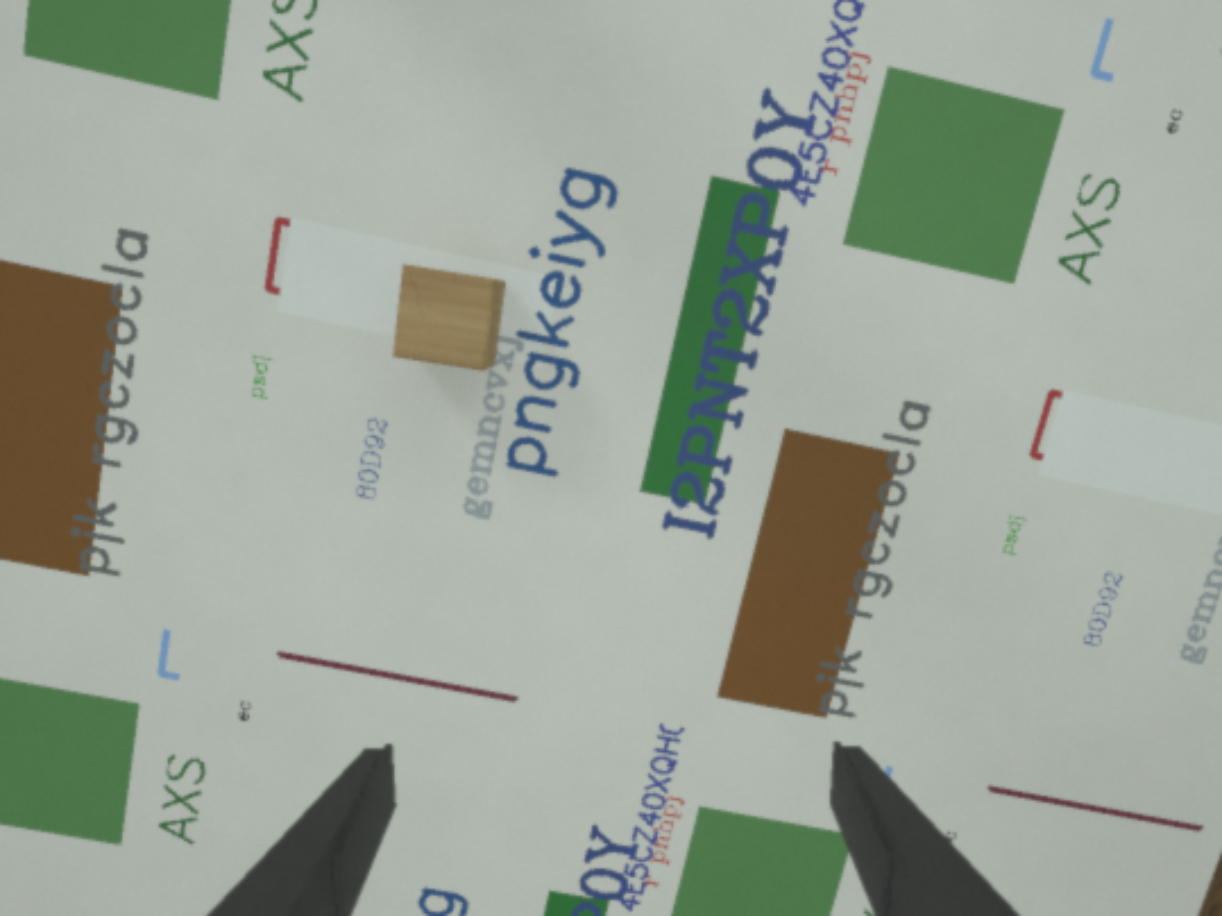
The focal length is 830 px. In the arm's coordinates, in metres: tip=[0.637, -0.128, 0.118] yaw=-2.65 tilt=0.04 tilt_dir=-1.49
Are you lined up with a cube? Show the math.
Cube: pixel (447, 318)
Where the gripper would land: (608, 564)
Offset right in the image ≈ -0.040 m
Offset up in the image ≈ 0.071 m
Image right, in the arm's axes = (cos(yaw), sin(yaw)) = (cos(-2.65), sin(-2.65)) = (-0.882, -0.472)
Image up, in the arm's axes = (-sin(yaw), cos(yaw)) = (0.472, -0.882)
Move = offset right · image right + offset up · image up = -0.040 · (-0.882, -0.472) + 0.071 · (0.472, -0.882) = (0.069, -0.044) m
Goal = tip + move = (0.637, -0.128) + (0.069, -0.044) = (0.706, -0.172) m
Distance to move = √(0.069² + (-0.044)²) = 0.082 m
Lined up (within 0.02 m)? 0.082 ≥ 0.02, so no
